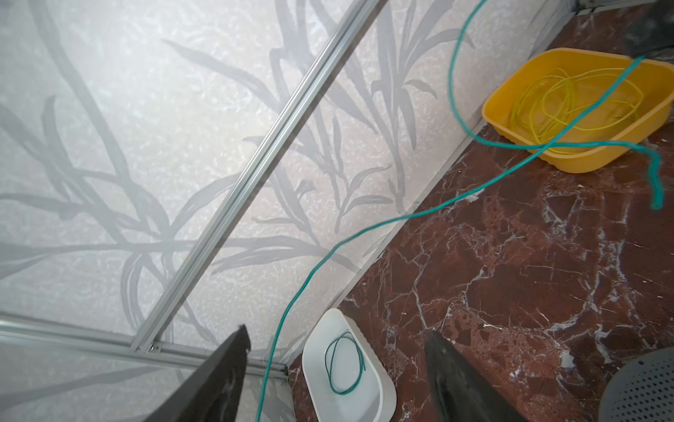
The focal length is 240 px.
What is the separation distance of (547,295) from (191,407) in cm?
47.3

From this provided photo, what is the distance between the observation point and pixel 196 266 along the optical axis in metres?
0.485

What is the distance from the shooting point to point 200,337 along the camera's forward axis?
1.991 feet

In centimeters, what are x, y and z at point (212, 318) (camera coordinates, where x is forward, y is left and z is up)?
(59.8, 31.1, -25.6)

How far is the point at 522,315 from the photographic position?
37.1cm

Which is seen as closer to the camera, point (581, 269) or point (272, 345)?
point (581, 269)

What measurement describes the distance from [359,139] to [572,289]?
1.424ft

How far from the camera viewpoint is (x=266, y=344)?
0.697 metres

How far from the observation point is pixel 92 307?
485mm

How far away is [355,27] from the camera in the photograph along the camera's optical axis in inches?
16.06

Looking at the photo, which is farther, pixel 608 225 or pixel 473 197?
pixel 473 197

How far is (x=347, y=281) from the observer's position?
70.4cm

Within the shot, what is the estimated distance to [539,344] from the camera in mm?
344

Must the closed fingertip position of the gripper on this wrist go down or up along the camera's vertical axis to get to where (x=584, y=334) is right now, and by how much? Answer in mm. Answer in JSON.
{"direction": "down", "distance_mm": 105}

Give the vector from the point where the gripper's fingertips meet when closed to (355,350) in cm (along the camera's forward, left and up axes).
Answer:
(46.5, -4.7, -25.7)

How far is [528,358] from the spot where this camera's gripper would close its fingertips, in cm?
40.6

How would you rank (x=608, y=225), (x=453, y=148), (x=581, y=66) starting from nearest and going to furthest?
(x=608, y=225), (x=581, y=66), (x=453, y=148)

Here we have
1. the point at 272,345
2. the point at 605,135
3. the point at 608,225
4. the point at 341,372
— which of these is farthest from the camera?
the point at 272,345

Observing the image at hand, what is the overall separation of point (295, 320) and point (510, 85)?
766 millimetres

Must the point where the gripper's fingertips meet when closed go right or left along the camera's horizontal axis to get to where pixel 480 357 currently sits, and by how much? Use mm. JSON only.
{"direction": "right", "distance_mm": 237}

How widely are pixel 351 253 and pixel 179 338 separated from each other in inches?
18.71

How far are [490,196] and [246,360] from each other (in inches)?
21.25

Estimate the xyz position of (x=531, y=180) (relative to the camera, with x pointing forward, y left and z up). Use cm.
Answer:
(44.7, -37.0, 5.3)

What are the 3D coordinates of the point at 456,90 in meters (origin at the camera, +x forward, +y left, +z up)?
(0.569, -0.290, 0.269)

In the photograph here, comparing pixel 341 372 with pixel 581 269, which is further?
pixel 341 372

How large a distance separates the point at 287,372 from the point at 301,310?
21.8cm

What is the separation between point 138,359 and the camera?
0.536m
